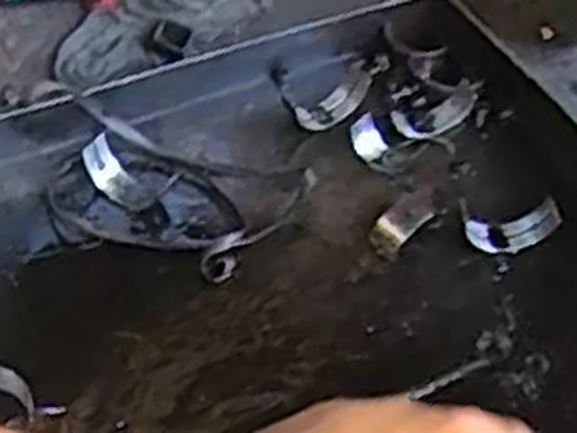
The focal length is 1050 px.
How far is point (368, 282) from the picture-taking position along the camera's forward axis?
783 millimetres

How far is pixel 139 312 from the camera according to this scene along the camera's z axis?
758 mm

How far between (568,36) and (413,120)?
204mm

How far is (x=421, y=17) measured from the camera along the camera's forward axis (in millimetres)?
953

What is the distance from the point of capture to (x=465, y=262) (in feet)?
2.640

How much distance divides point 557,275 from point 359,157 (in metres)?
0.177

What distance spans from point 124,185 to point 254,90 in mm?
160

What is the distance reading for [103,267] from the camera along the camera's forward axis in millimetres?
773

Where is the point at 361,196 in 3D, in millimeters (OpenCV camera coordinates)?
(56, -15, 832)

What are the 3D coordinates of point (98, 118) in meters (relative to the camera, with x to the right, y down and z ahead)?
(-0.150, -0.077, 0.827)

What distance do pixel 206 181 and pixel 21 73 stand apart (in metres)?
0.203

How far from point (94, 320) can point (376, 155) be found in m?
0.264

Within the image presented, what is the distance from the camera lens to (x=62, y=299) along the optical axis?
75.9 cm

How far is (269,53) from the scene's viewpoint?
35.12 inches

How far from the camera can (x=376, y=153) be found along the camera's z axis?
0.858m

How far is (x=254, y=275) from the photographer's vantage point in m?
0.775

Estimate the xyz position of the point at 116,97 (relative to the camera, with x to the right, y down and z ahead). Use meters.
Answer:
(-0.136, -0.093, 0.832)

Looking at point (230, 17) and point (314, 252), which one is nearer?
point (314, 252)

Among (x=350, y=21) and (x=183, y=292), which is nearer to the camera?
(x=183, y=292)

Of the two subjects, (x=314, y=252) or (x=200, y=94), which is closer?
(x=314, y=252)

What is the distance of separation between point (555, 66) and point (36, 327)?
1.746 ft
